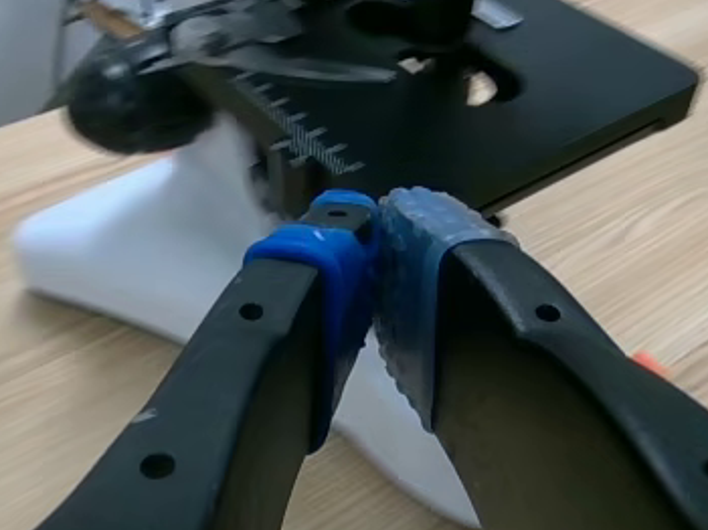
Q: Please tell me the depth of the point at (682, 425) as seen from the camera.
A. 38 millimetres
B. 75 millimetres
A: B
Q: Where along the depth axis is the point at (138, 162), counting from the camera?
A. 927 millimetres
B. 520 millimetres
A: B
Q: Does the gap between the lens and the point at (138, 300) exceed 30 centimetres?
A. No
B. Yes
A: B
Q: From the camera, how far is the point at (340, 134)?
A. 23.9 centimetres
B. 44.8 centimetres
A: A
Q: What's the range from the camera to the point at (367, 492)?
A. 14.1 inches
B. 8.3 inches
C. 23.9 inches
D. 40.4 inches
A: A
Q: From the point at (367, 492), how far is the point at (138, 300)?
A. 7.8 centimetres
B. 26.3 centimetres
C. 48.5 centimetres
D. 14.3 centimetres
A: D
